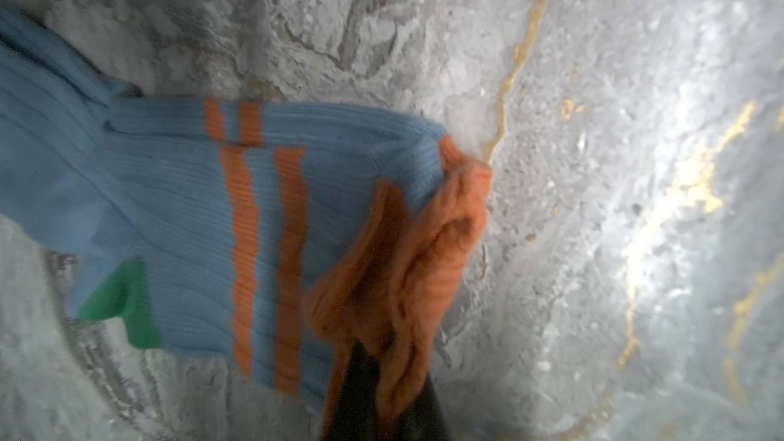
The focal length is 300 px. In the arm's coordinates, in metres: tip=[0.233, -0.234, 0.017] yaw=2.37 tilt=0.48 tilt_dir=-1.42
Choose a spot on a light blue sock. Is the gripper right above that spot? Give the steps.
Light blue sock: at (190, 210)
Where the gripper would land: (402, 335)
Error right in the image ≈ -0.084 m
Error up in the image ≈ 0.037 m
Image right, in the arm's axes = (cos(yaw), sin(yaw)) = (cos(2.37), sin(2.37)) = (-0.717, 0.697)
Image up, in the arm's axes = (-sin(yaw), cos(yaw)) = (-0.697, -0.717)
Move = error right × image right + error up × image up = -0.084 × (-0.717, 0.697) + 0.037 × (-0.697, -0.717) = (0.034, -0.085) m
Goal = tip + move = (0.233, -0.234) + (0.034, -0.085) = (0.267, -0.319) m
Length of the move = √(0.034² + (-0.085)²) = 0.092 m
Lined up (within 0.02 m)? 0.092 ≥ 0.02, so no
